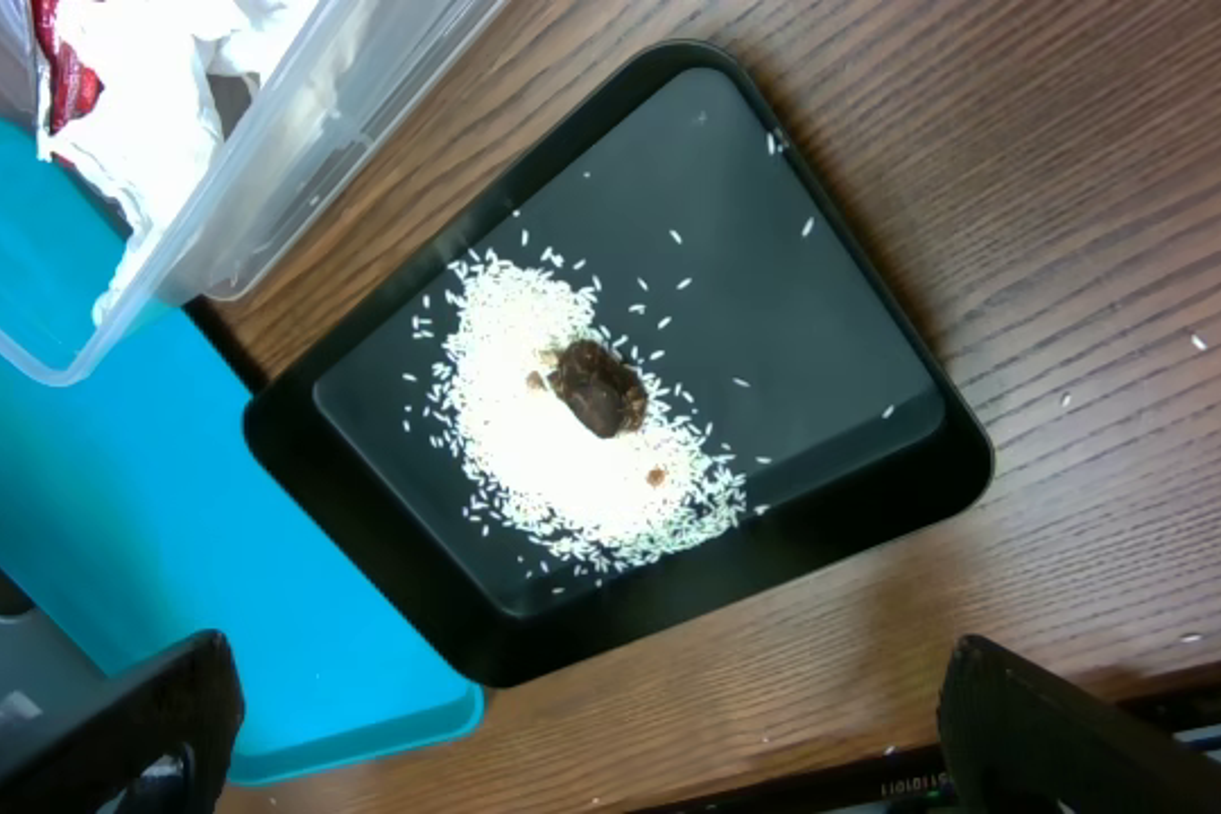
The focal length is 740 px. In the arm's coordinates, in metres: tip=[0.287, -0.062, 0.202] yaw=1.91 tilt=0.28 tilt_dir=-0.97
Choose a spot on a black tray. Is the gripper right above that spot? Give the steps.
Black tray: pixel (679, 161)
Spot straight below the gripper: (739, 239)
Gap right in the image ≈ -0.024 m
Gap up in the image ≈ 0.026 m
Image right, in the arm's axes = (cos(yaw), sin(yaw)) = (cos(1.91), sin(1.91)) = (-0.333, 0.943)
Image up, in the arm's axes = (-sin(yaw), cos(yaw)) = (-0.943, -0.333)
Move = gap right × image right + gap up × image up = -0.024 × (-0.333, 0.943) + 0.026 × (-0.943, -0.333) = (-0.017, -0.031) m
Goal = tip + move = (0.287, -0.062) + (-0.017, -0.031) = (0.270, -0.093) m
Distance to move = √((-0.017)² + (-0.031)²) = 0.035 m
Lined up (within 0.02 m)? 0.035 ≥ 0.02, so no
